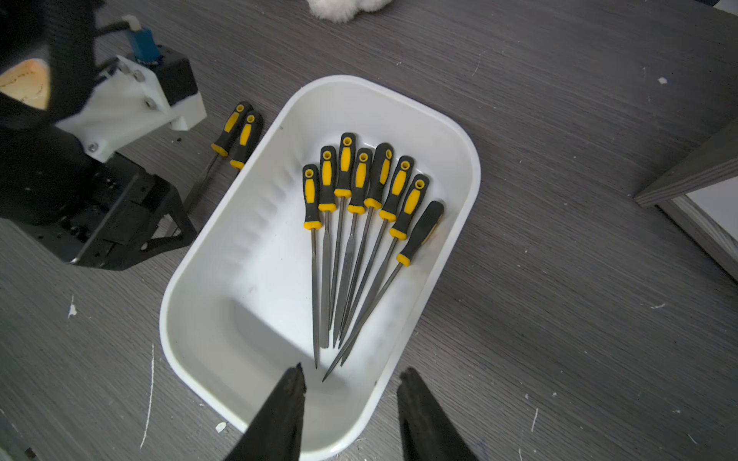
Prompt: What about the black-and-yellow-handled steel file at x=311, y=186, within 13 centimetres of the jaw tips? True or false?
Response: False

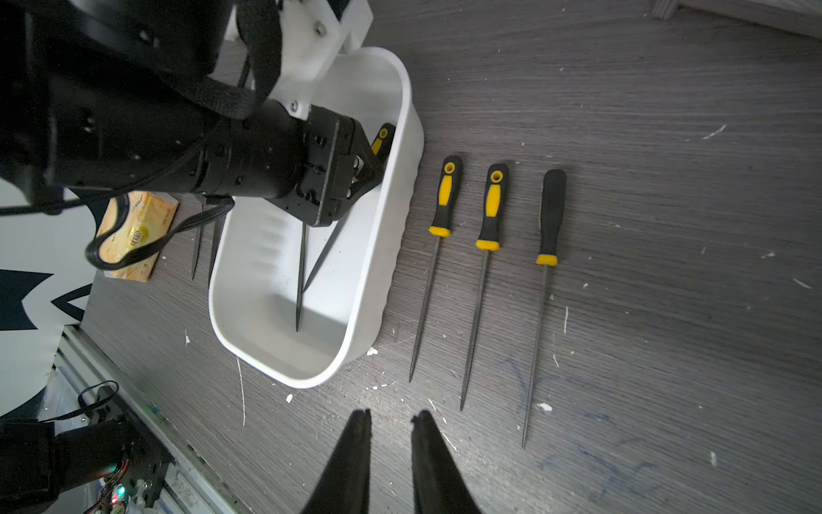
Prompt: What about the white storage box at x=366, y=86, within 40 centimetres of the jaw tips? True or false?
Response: True

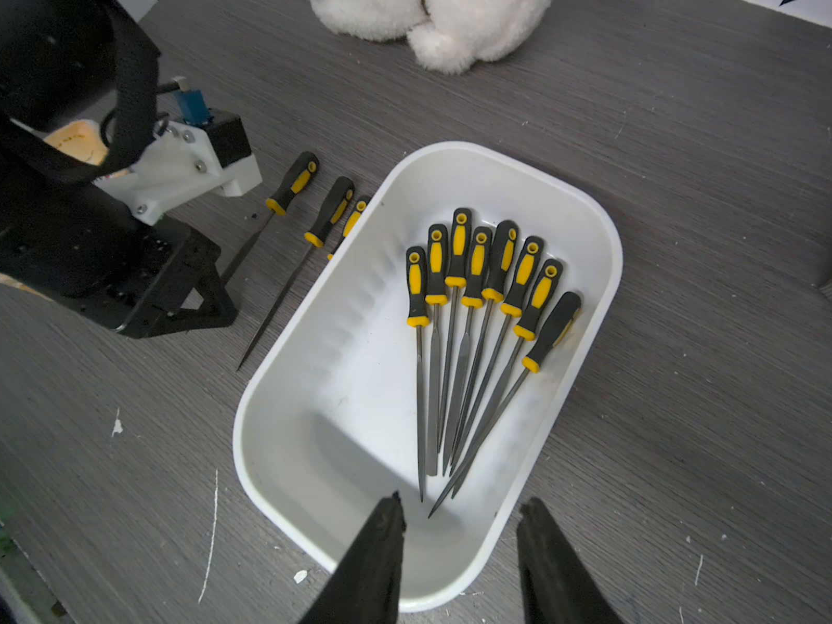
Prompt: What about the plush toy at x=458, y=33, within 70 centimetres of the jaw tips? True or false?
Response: True

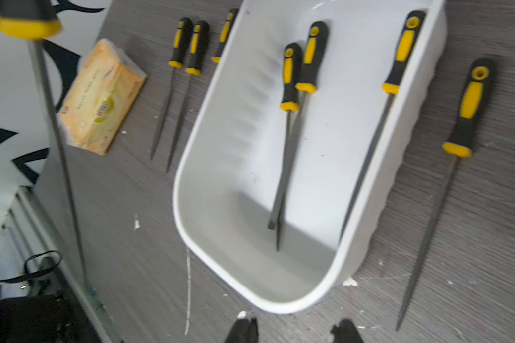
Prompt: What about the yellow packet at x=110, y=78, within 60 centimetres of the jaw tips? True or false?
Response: True

